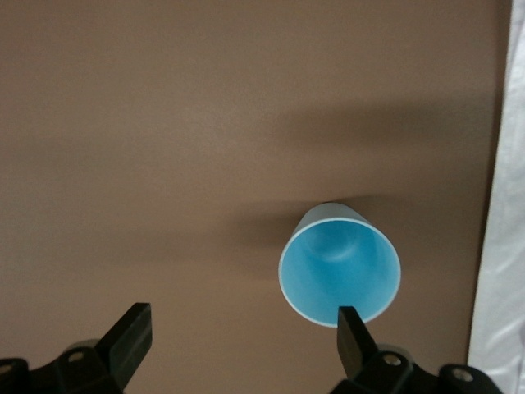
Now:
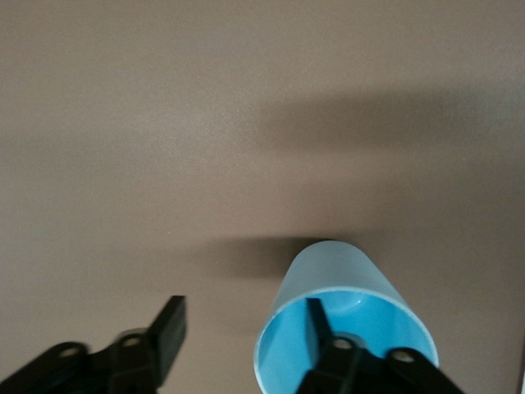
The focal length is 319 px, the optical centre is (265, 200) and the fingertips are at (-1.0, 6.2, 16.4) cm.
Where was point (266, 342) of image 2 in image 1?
[282, 267]
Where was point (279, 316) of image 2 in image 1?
[291, 248]
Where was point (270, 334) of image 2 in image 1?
[286, 261]
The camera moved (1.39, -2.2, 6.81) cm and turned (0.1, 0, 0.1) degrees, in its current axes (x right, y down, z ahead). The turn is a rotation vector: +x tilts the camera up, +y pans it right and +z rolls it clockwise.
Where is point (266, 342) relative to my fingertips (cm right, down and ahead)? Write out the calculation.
In image 1: (282, 267)
Lens distortion: small
With the camera's turn undone = (282, 267) rotated by (-0.1, 0, -0.1) degrees = (282, 268)
Shift in y = 268 − 342 = -74 px
Pixels from centre = 268 − 200 = 68 px
Depth = (focal length × move down − pixels from centre × move ahead) / shift = (319 × (-2.2) − 68 × 6.81) / (-74) = (-701.8 − 463.08) / (-74) = -1164.88 / (-74) = 15.7 cm
Right of the camera = (x − centre x) × depth / focal length = (266 − 265) × 15.7 / 319 = 0.0 cm
Down from the camera = (y − centre y) × depth / focal length = (342 − 200) × 15.7 / 319 = 7.0 cm
From the fingertips = (right, down, depth) − fingertips = (0.0, 7.0, 15.7) − (-1.0, 6.2, 16.4) = (1.0, 0.8, -0.7) cm
Between the fingers? yes
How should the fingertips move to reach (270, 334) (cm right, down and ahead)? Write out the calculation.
In image 1: (286, 261)
Lens distortion: small
With the camera's turn undone = (286, 261) rotated by (-0.1, 0, -0.1) degrees = (286, 262)
Shift in y = 262 − 334 = -72 px
Pixels from centre = 262 − 200 = 62 px
Depth = (focal length × move down − pixels from centre × move ahead) / shift = (319 × (-2.2) − 62 × 6.81) / (-72) = (-701.8 − 422.22) / (-72) = -1124.02 / (-72) = 15.6 cm
Right of the camera = (x − centre x) × depth / focal length = (270 − 265) × 15.6 / 319 = 0.2 cm
Down from the camera = (y − centre y) × depth / focal length = (334 − 200) × 15.6 / 319 = 6.6 cm
From the fingertips = (right, down, depth) − fingertips = (0.2, 6.6, 15.6) − (-1.0, 6.2, 16.4) = (1.2, 0.4, -0.8) cm
Between the fingers? yes
